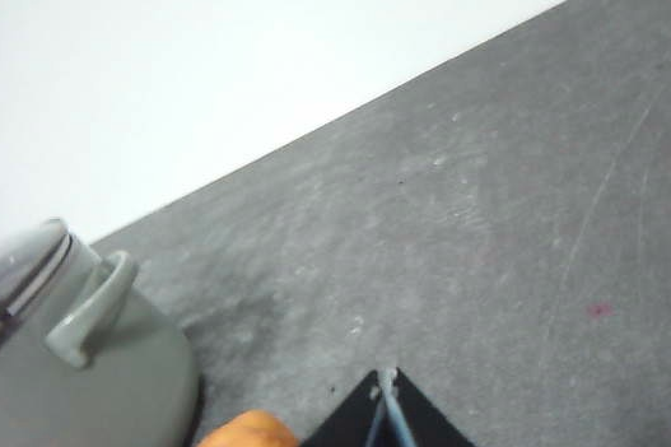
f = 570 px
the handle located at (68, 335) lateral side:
left
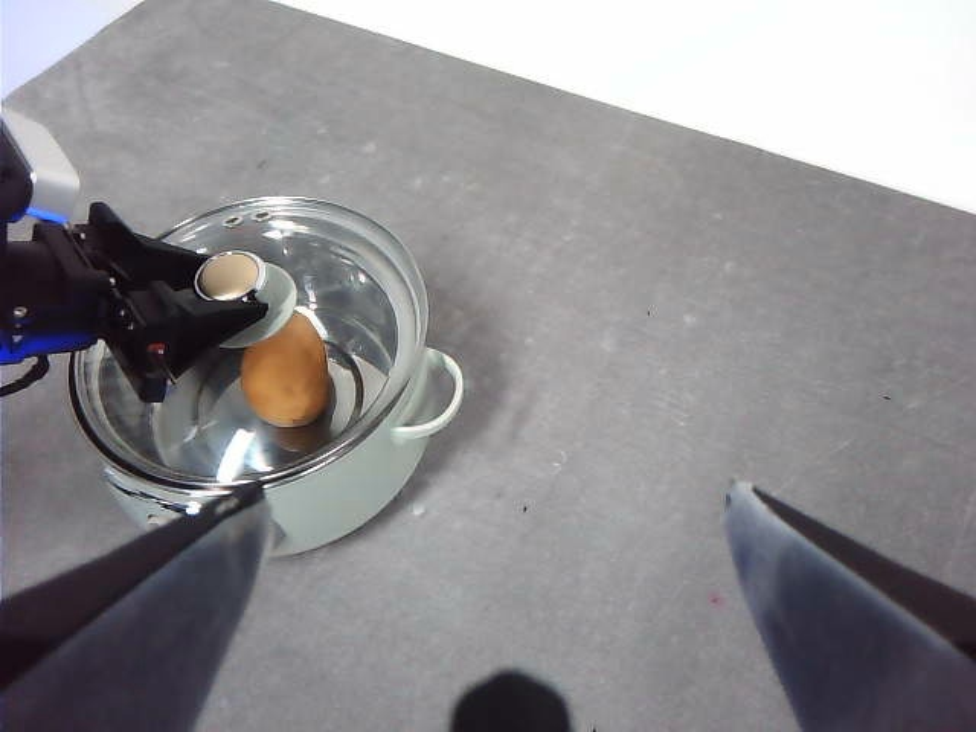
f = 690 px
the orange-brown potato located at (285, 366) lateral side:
left
